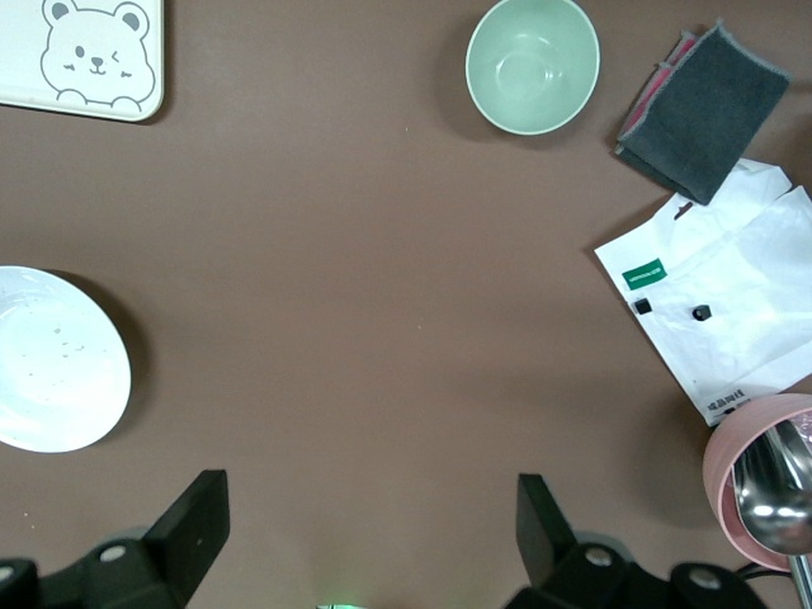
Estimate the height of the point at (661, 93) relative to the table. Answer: 19 mm
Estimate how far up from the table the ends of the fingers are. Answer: 391 mm
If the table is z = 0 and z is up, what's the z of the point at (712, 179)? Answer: 18 mm
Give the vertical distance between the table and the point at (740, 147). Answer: 18 mm
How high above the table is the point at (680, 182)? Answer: 17 mm
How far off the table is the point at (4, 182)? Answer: 0 mm
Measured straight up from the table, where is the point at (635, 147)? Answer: 20 mm
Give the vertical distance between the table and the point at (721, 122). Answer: 18 mm
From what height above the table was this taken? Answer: 534 mm
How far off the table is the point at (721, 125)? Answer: 18 mm
